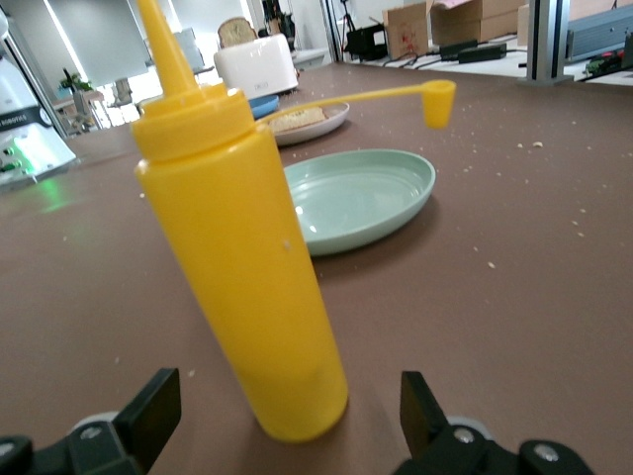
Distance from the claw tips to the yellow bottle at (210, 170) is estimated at 97 millimetres.
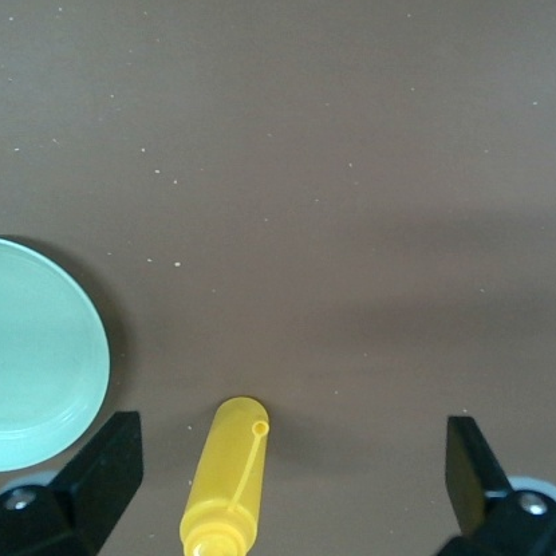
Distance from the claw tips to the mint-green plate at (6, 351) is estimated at 369 millimetres.
